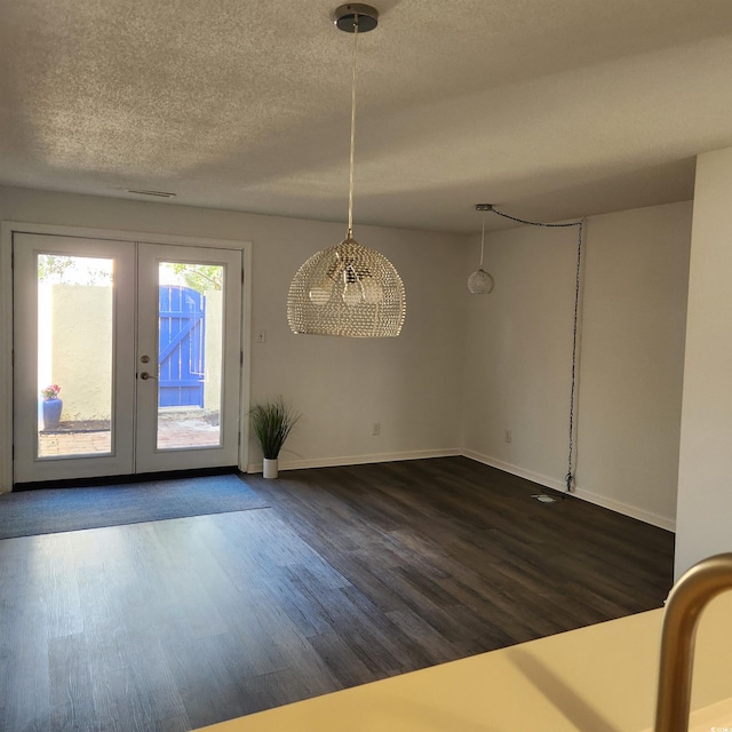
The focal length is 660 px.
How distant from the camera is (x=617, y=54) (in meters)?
2.19

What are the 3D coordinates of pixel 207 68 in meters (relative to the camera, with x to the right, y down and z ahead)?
(-0.58, -1.09, 2.40)

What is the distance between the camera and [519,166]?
12.3 ft

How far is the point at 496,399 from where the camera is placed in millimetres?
6500

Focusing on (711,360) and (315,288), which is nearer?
(315,288)

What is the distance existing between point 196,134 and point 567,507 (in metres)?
3.87

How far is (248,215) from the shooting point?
5820mm

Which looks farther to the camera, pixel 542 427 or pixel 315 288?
pixel 542 427

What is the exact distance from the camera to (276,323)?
6008mm

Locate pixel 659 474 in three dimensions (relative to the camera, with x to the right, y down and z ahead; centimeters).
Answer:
(215, 79, 481)

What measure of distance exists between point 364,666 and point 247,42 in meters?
2.46

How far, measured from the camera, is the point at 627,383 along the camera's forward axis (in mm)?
5074

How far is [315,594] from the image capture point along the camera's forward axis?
349cm

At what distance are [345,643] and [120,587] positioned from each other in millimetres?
1313

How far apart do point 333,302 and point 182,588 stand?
2.24 metres

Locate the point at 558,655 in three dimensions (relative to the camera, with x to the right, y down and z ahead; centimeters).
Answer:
(34, 51, 115)

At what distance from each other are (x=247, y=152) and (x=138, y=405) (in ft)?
9.08

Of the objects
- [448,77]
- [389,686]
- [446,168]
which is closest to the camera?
[389,686]

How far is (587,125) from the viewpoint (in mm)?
2947

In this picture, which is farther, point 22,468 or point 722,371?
point 22,468

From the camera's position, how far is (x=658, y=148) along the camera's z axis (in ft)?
10.8

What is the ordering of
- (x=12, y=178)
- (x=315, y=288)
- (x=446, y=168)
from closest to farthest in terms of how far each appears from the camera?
(x=315, y=288)
(x=446, y=168)
(x=12, y=178)

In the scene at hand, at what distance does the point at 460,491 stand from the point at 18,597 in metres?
3.44
